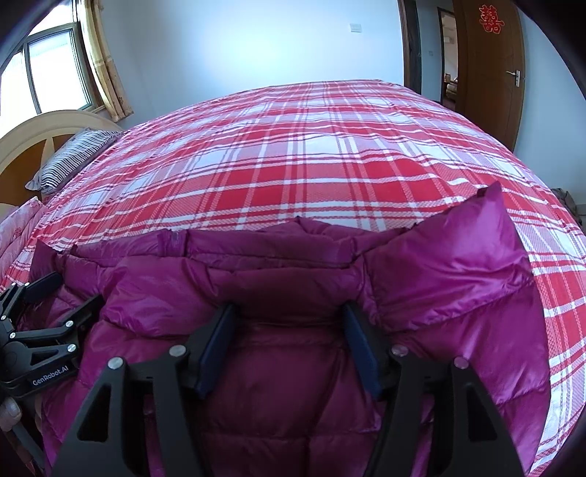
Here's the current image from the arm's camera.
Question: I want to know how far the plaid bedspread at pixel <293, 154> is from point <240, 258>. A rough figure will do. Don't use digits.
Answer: two hundred four millimetres

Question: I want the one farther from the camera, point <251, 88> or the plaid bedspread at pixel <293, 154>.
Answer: point <251, 88>

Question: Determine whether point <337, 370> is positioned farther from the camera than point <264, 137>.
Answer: nope

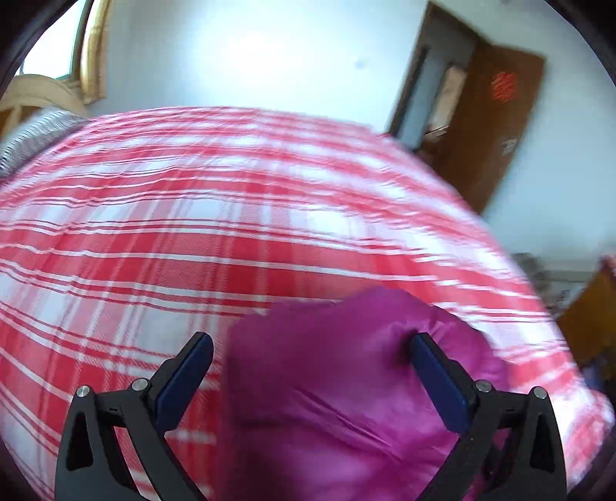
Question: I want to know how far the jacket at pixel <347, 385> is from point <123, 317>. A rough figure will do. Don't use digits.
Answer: one hundred ninety-two millimetres

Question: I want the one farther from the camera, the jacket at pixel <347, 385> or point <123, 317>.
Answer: point <123, 317>

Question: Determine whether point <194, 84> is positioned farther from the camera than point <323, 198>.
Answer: yep

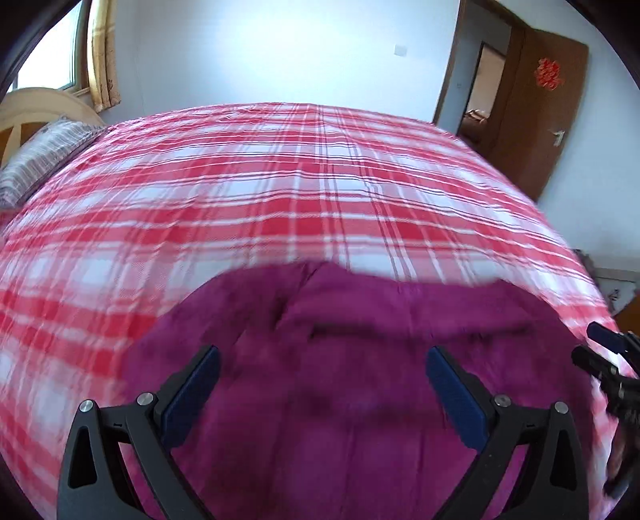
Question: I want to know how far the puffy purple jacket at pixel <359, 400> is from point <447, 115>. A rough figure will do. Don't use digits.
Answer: three thousand seven hundred seventy-nine millimetres

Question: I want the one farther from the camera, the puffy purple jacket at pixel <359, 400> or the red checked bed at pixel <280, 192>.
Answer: the red checked bed

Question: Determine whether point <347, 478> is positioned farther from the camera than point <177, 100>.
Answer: nope

